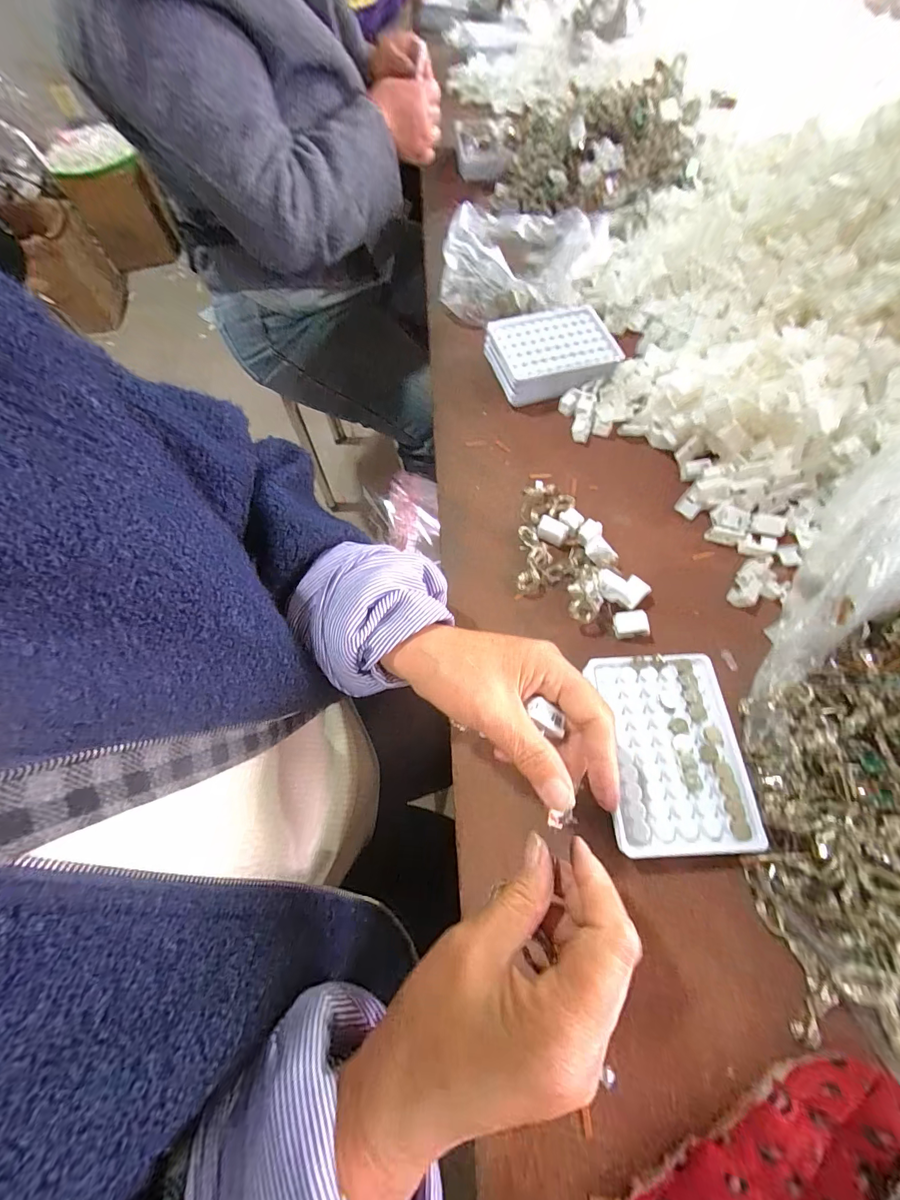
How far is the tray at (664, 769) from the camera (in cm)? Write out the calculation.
Opposite edges: (656, 654), (696, 857)
True size ≈ 14.9 cm
Size in the image = √((696 − 656)² + (857 − 654)²) = 207 px
Focal length ≈ 400 px
Distance = focal length × true size / size in the image = 400 × 14.9 / 207 = 28.8 cm
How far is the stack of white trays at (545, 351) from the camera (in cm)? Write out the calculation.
Opposite edges: (492, 370), (615, 339)
True size ≈ 14.9 cm
Size in the image = √((615 − 492)² + (370 − 339)²) = 127 px
Distance = focal length × true size / size in the image = 400 × 14.9 / 127 = 46.9 cm
